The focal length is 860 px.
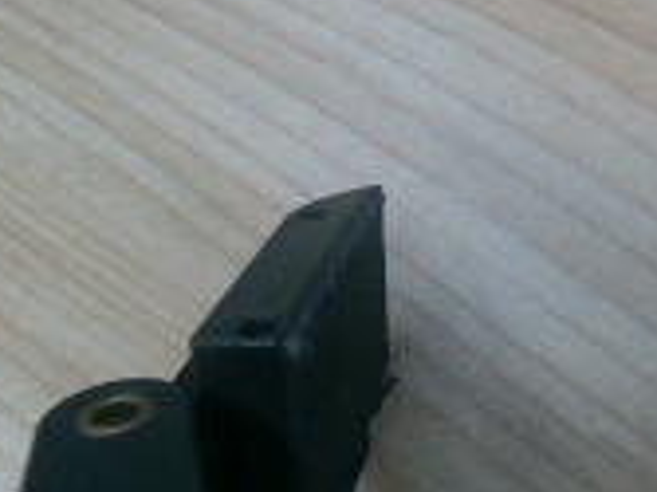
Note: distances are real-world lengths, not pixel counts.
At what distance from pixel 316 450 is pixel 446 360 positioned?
4.0cm

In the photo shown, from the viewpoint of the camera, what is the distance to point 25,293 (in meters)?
0.12

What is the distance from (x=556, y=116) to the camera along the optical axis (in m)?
0.12

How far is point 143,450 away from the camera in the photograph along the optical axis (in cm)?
6.3

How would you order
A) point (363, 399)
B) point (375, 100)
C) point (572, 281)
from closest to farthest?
point (363, 399)
point (572, 281)
point (375, 100)

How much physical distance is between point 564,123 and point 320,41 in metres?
0.04

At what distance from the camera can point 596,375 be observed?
0.10 m

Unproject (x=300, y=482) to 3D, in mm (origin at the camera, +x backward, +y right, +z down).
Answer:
(-68, -2, 18)

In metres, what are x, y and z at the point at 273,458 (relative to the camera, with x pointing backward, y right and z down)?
(-0.068, -0.004, 0.016)

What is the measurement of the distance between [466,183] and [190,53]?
0.05 m

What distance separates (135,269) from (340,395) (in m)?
0.05

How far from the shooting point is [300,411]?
6.7 cm

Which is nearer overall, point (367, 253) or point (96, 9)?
point (367, 253)

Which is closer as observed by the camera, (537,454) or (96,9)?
(537,454)

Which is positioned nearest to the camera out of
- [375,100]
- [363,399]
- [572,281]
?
[363,399]

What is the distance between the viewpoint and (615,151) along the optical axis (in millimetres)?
117

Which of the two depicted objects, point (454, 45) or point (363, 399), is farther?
point (454, 45)

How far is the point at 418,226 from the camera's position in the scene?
0.12 metres

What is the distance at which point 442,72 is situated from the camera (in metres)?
0.13

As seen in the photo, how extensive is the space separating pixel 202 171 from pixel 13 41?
0.04m

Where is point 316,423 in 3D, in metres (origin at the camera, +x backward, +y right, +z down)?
(-0.070, -0.001, 0.014)

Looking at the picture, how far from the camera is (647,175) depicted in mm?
114
